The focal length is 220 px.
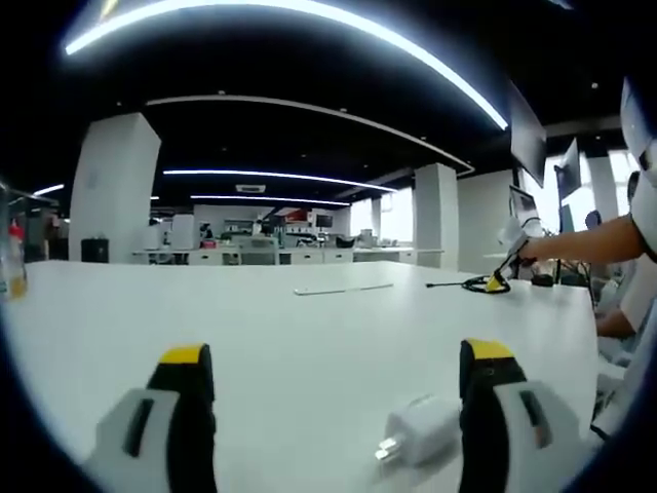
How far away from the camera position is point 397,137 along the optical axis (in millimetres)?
3451

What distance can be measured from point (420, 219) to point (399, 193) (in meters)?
1.444

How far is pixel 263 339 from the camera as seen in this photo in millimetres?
263

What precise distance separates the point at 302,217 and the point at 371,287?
5.632 m

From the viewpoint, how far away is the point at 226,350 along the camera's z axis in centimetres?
21.7

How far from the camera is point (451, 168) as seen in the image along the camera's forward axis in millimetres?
4407

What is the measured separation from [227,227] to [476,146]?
6402 millimetres

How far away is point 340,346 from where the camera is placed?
0.835ft

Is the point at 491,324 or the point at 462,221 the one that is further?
the point at 462,221

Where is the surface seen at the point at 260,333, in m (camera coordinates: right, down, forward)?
(-0.105, 0.125, 0.282)

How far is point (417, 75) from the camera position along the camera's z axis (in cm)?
185.3

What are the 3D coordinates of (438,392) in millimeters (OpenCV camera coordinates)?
(94, 131, 143)

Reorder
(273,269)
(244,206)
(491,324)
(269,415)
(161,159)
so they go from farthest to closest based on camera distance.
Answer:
(244,206) → (161,159) → (273,269) → (491,324) → (269,415)

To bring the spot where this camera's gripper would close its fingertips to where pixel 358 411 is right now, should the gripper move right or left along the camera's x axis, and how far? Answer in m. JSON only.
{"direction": "right", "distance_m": 0.023}

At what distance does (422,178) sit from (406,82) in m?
2.904

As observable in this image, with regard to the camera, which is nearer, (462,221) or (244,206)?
(462,221)

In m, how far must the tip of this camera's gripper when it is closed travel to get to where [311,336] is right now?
0.179

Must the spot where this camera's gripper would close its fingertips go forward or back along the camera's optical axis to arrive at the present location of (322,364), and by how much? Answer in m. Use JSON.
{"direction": "forward", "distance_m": 0.087}

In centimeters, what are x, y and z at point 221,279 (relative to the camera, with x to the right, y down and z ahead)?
(-38.1, 11.5, 66.2)

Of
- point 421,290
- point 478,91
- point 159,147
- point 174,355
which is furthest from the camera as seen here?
point 159,147

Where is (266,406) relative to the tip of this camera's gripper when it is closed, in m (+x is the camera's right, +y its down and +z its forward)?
(-0.051, 0.078, 0.009)

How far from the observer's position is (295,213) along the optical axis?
6.030 m

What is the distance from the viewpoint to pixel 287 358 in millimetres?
217

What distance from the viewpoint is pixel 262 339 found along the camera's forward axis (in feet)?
0.862

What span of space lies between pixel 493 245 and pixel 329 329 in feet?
17.339

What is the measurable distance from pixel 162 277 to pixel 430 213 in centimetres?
480.5
